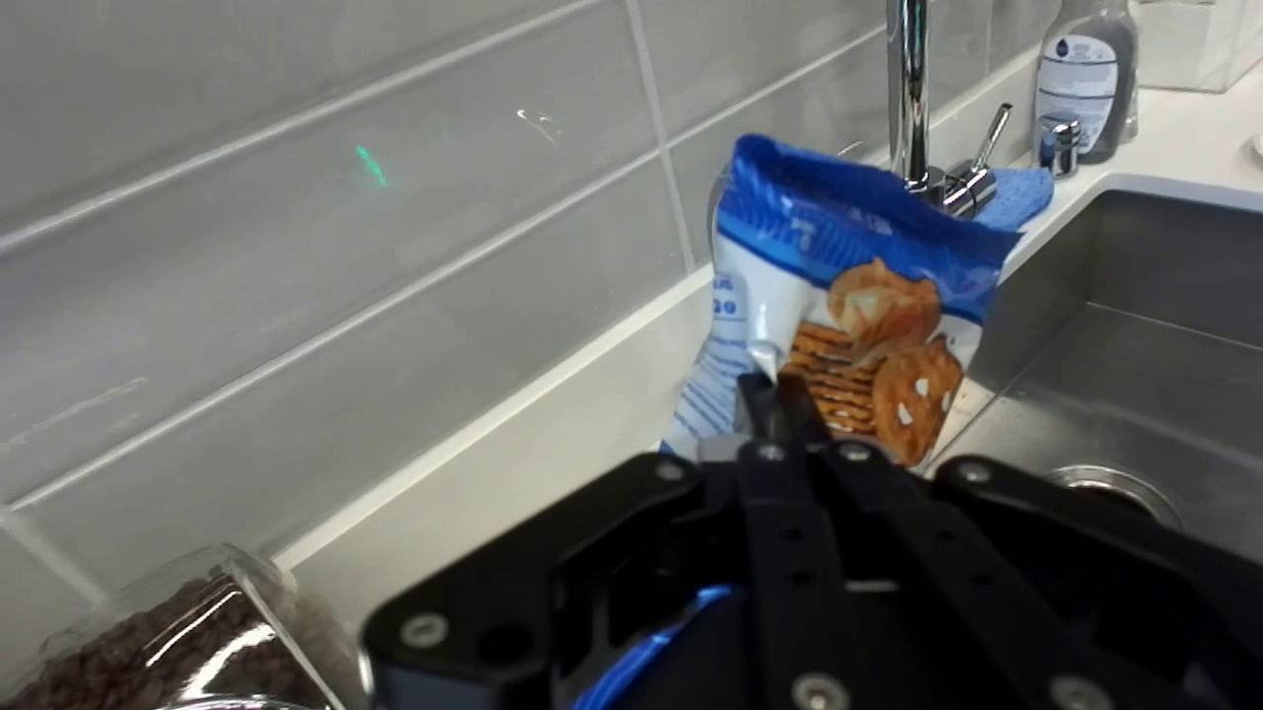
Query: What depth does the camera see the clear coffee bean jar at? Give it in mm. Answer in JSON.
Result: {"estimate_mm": 297}
